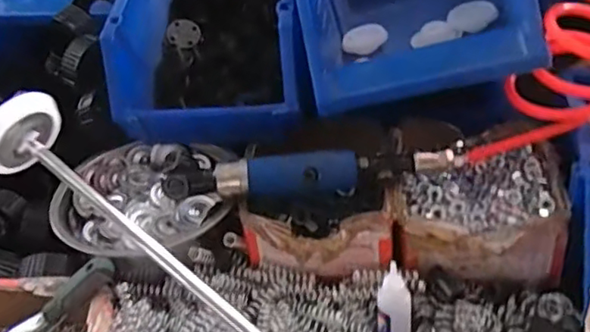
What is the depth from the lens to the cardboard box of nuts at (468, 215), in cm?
53.5
